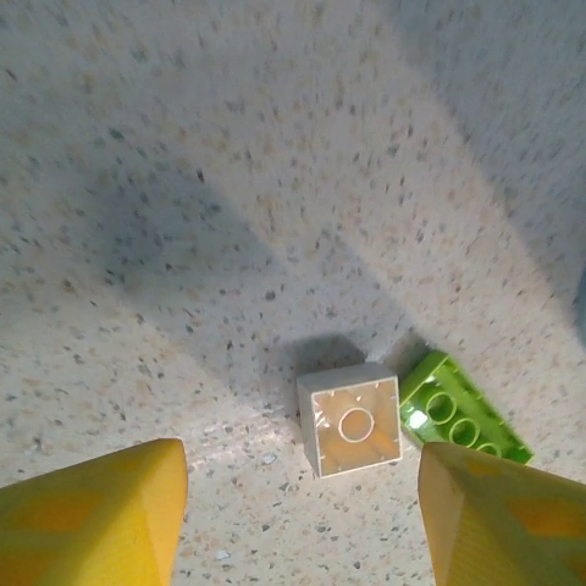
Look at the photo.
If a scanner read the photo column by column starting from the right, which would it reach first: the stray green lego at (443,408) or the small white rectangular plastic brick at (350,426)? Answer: The stray green lego.
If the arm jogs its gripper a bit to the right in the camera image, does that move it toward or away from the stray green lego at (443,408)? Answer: Toward.
